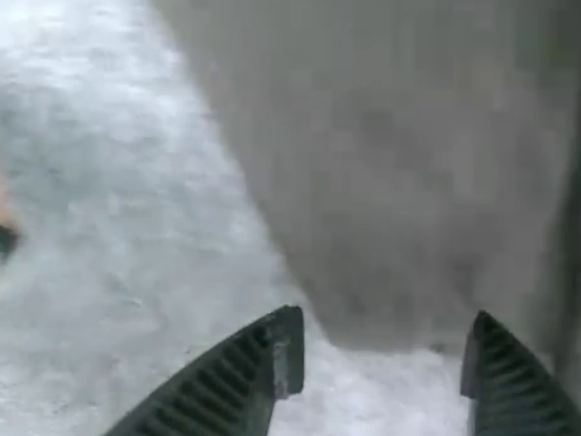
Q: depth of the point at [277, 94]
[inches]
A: 5.4 in
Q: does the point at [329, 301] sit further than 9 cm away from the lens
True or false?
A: True
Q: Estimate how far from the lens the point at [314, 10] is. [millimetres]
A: 127 mm
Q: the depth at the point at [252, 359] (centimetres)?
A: 11.3 cm
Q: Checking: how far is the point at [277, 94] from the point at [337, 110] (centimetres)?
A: 1.5 cm
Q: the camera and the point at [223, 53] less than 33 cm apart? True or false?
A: True
